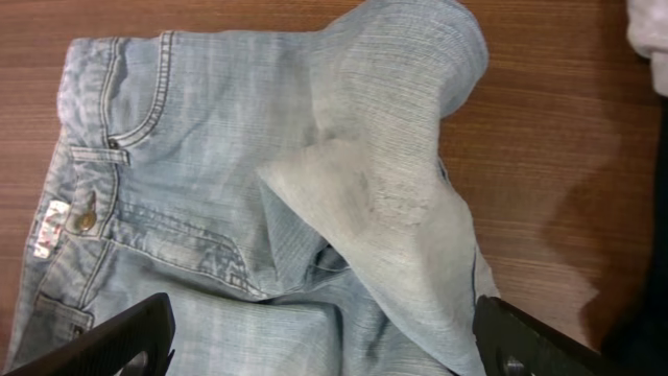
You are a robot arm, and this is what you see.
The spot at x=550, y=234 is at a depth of 25 centimeters.
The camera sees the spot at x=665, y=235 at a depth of 23 centimeters.
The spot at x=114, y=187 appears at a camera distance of 29 centimeters.
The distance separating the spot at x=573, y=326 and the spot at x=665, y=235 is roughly 9 centimeters.
